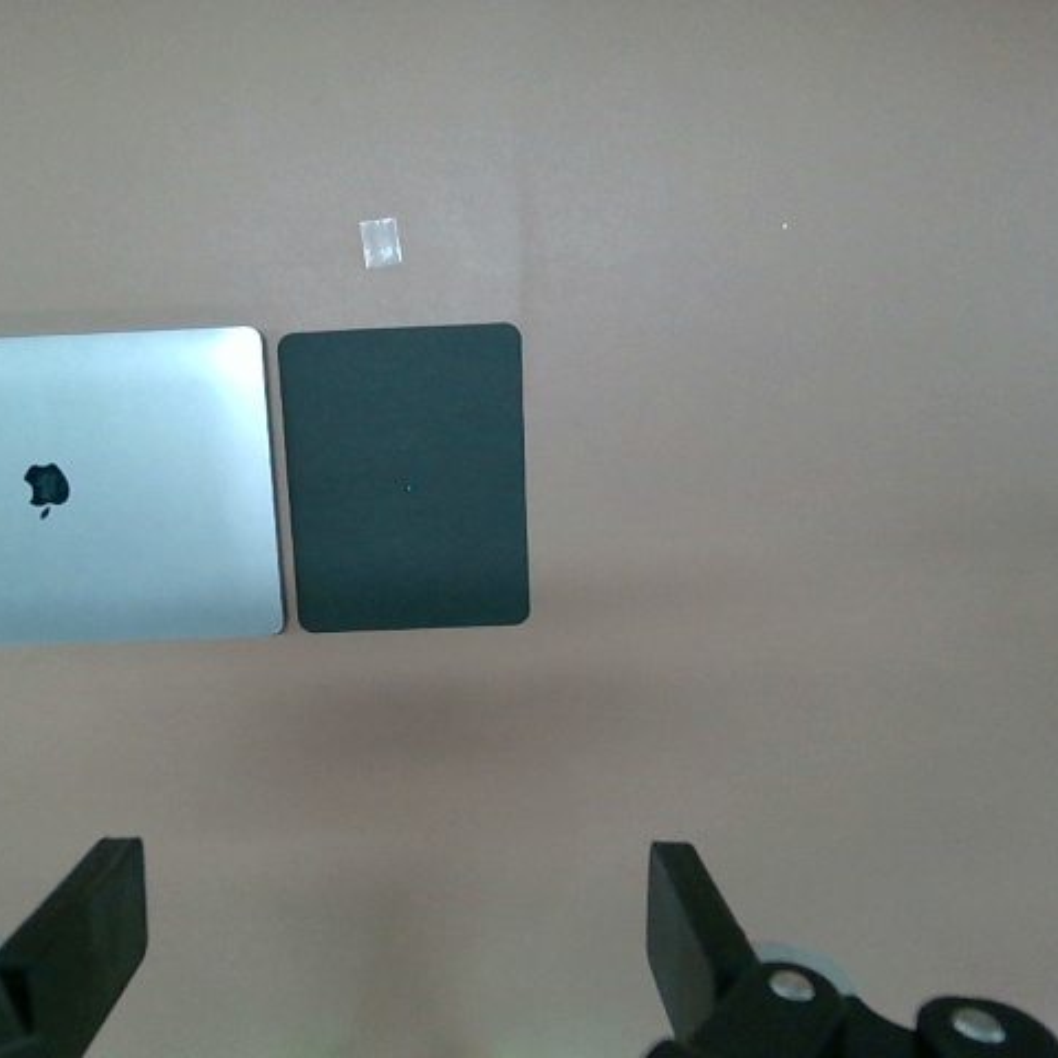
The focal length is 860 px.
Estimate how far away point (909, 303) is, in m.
0.56
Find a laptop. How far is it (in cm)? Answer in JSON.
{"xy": [60, 486], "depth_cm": 58.6}
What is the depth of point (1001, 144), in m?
0.55
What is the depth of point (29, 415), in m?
0.58
